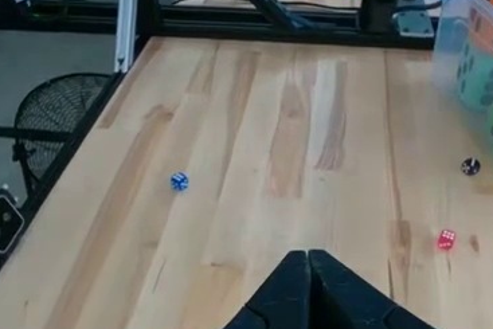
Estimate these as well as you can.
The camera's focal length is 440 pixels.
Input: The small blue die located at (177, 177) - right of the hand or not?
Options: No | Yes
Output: No
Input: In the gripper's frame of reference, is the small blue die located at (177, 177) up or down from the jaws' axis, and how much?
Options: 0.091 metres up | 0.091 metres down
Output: 0.091 metres down
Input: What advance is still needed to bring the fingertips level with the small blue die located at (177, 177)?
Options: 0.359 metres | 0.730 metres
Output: 0.359 metres
